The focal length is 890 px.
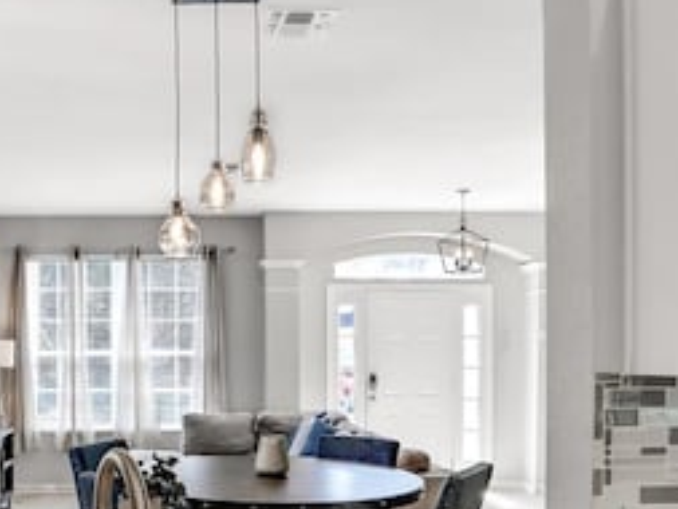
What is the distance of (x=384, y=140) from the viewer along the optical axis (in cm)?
561

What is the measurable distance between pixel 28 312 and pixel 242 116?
3.61 metres

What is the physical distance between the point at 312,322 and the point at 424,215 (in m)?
1.33

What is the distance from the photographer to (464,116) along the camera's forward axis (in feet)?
17.1

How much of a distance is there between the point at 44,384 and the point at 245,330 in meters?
1.85

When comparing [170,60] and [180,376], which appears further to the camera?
[180,376]

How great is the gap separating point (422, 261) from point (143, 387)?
8.93 feet

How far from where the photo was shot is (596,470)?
5.25ft

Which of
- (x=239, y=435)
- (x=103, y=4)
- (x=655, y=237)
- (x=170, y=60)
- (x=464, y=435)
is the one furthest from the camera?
(x=464, y=435)

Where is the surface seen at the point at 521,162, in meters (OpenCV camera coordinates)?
(1.14, -0.58, 6.42)

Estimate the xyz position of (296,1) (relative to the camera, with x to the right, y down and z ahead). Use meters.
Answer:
(-0.18, -0.92, 3.46)

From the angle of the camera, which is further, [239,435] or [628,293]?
[239,435]

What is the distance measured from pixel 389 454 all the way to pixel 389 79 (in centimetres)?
198

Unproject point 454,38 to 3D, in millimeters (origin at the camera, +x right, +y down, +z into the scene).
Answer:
(435, -866, 3987)

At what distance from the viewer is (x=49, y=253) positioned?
7.57 metres

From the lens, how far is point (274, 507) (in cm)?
306

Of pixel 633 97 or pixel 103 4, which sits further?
pixel 103 4

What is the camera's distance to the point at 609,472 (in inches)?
62.9

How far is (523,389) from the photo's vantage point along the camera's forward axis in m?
8.35

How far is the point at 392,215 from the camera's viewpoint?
8018 mm

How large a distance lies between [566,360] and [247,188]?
5306 mm

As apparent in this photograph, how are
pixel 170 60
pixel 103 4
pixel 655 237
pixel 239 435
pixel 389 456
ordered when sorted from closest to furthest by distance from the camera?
pixel 655 237
pixel 103 4
pixel 170 60
pixel 389 456
pixel 239 435

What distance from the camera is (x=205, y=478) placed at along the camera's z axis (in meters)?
3.72
